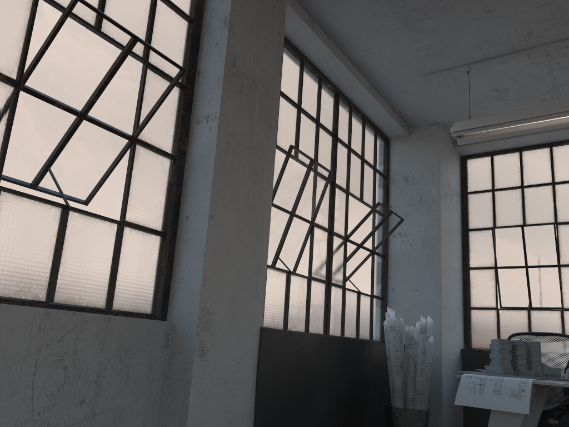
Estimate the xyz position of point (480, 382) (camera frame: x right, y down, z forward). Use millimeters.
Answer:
(1219, 965, 3057)

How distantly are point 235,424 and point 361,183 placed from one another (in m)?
2.91

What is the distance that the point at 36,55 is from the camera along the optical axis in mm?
2060

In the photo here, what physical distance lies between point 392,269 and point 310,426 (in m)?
2.34

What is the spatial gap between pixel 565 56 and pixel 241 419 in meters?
3.79

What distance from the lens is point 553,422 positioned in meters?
4.04

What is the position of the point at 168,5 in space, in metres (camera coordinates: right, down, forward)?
(-0.68, -1.30, 2.88)

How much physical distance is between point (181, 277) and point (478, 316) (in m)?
3.95

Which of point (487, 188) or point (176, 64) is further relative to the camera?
point (487, 188)

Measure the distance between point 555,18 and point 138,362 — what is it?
12.1 feet

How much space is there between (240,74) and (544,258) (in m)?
3.94

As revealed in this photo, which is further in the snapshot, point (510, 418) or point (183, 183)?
point (510, 418)

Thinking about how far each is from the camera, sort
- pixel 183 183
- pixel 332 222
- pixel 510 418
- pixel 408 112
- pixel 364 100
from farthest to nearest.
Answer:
1. pixel 408 112
2. pixel 364 100
3. pixel 332 222
4. pixel 510 418
5. pixel 183 183

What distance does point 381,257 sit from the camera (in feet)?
17.1

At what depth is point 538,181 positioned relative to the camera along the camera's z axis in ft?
17.8

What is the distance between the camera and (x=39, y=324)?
79.2 inches

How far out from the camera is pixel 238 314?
9.13 ft

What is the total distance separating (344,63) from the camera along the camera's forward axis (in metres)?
4.23

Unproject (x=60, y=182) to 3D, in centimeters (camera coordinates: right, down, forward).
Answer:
(-114, -23, 251)

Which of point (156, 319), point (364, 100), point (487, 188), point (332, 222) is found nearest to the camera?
point (156, 319)

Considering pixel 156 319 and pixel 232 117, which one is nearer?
pixel 156 319

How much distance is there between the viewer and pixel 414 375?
404cm

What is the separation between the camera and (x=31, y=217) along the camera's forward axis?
2.10 meters
